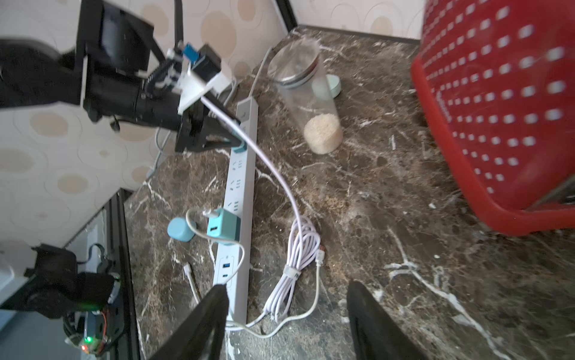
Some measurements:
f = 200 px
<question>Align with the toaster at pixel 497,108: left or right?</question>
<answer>My answer: right.</answer>
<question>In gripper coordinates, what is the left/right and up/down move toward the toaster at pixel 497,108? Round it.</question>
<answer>Move 0.17 m right and 0.06 m up.</answer>
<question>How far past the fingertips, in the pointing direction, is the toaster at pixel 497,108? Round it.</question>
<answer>Around 0.10 m to go.</answer>
